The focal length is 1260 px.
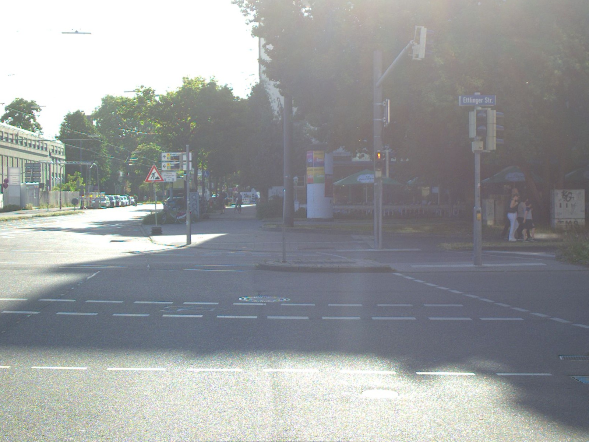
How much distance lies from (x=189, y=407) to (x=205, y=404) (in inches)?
11.7

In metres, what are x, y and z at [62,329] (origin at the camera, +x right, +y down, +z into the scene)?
(-2.72, 1.26, 14.71)

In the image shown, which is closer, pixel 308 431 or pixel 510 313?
pixel 308 431

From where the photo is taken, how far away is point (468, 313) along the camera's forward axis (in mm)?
17261

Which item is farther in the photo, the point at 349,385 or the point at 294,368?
the point at 294,368

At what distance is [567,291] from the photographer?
20.4 meters

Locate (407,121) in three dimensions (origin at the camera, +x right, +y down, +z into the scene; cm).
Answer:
(451, -395, 5046)

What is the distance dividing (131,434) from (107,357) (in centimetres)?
399

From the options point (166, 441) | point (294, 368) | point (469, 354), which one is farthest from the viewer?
point (469, 354)

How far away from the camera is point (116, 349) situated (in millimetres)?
12885

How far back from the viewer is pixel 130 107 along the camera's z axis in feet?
257

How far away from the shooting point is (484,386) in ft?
35.7

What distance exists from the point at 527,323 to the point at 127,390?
7.29 meters

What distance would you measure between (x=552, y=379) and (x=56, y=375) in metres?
4.40

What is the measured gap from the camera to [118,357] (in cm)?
1232

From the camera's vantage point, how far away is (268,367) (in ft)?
38.5

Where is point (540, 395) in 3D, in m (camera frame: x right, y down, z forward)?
(2.01, 1.41, 10.35)

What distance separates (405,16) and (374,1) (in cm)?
303

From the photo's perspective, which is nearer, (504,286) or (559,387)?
(559,387)

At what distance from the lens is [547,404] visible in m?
9.94

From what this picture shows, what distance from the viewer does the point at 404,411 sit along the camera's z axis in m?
9.57

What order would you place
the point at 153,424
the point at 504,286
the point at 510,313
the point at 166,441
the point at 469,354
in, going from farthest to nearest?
the point at 504,286 > the point at 510,313 > the point at 469,354 > the point at 153,424 > the point at 166,441

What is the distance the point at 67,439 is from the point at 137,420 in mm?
829
